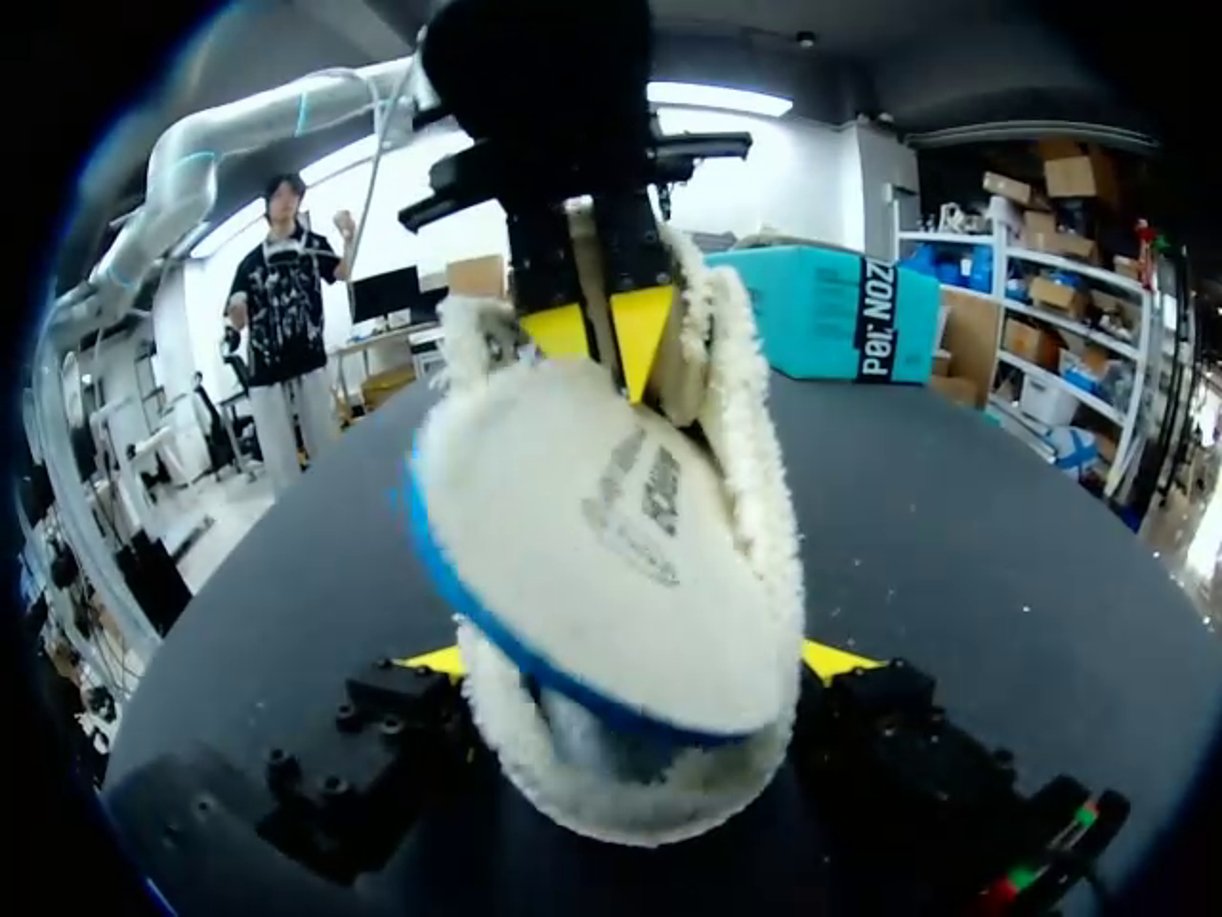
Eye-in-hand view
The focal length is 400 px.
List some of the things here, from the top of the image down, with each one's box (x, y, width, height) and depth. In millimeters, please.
- teal cardboard box: [706, 246, 233, 138]; 353 mm
- brown cardboard box: [447, 254, 59, 44]; 1529 mm
- black computer monitor: [351, 266, 69, 57]; 2341 mm
- desk: [328, 325, 117, 82]; 1266 mm
- brown cardboard box: [928, 376, 52, 31]; 1388 mm

